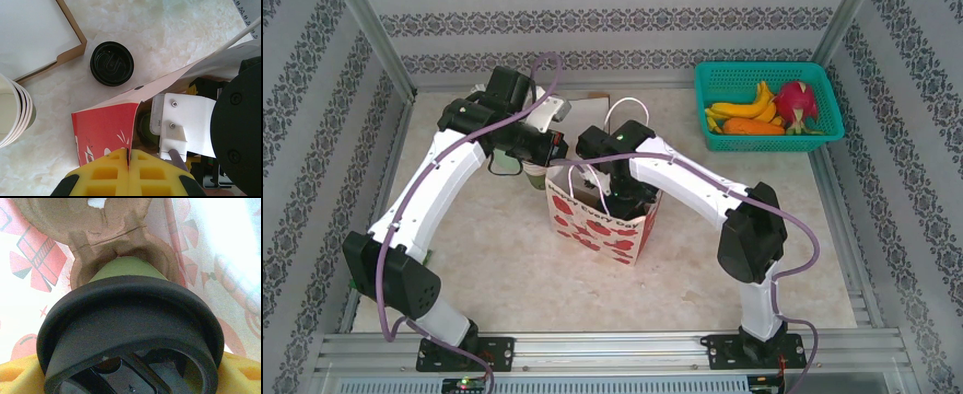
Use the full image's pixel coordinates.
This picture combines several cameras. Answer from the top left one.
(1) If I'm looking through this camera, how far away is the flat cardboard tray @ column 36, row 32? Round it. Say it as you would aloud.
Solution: Eleven inches.
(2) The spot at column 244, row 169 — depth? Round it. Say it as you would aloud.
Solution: Three inches.
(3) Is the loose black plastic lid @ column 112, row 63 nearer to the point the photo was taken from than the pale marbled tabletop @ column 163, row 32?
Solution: Yes.
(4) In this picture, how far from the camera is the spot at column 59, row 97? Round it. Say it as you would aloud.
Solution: Twelve inches.
